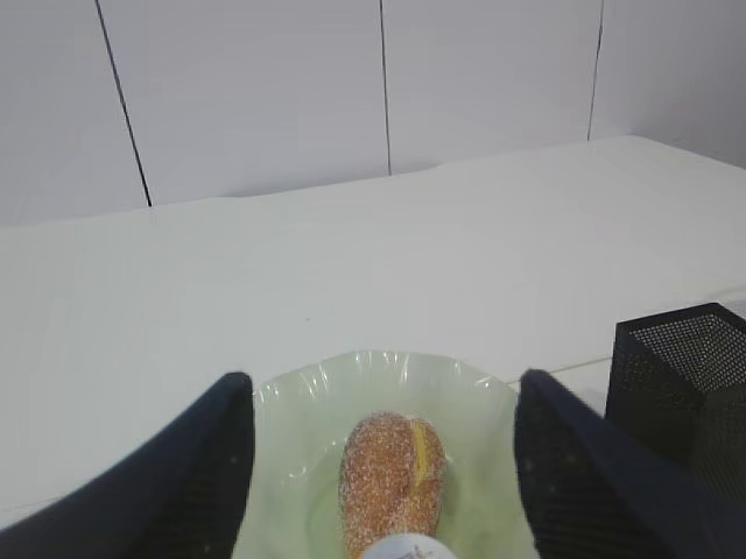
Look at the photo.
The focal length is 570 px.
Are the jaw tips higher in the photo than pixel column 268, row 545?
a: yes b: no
a
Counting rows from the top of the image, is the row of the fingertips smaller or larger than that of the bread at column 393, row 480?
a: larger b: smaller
b
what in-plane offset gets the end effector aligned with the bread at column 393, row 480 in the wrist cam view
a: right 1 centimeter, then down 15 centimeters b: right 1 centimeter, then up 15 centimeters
a
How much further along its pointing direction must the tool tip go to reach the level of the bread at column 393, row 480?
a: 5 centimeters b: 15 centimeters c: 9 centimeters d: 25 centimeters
b
